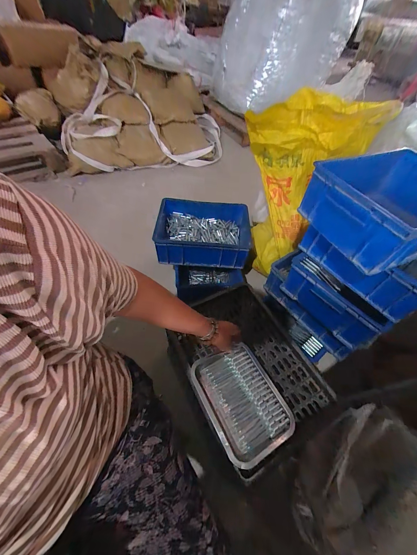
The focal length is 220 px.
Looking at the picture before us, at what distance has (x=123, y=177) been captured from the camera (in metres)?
1.738

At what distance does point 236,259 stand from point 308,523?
2.793 feet

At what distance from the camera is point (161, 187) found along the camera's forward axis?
175.1 cm

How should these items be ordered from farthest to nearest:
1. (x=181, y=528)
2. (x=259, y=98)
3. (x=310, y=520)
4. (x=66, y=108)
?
(x=66, y=108) > (x=259, y=98) > (x=310, y=520) > (x=181, y=528)

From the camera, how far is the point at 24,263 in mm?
162

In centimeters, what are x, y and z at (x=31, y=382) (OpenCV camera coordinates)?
(-16.2, 9.7, 20.3)

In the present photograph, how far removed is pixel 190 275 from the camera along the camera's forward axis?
1170mm

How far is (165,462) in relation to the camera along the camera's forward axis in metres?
0.366

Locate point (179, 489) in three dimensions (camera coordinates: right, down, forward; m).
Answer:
(-0.046, 0.336, 0.349)

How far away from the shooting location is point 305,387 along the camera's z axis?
630mm

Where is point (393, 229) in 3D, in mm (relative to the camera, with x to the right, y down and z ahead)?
(332, -87, 396)

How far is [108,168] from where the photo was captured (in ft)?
5.612

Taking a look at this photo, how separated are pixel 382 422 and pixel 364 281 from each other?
0.411 m

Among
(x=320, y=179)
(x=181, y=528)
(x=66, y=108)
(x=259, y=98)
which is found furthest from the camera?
(x=66, y=108)

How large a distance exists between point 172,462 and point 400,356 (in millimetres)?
1044

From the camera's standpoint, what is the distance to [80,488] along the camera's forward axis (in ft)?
0.977

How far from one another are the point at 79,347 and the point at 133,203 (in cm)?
168.5

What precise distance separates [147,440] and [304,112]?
990 millimetres

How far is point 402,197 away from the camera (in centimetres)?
62.2

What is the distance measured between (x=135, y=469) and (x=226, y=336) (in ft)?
1.029

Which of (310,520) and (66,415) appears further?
(310,520)

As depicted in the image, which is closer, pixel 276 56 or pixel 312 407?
pixel 312 407

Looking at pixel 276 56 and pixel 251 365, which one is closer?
pixel 251 365
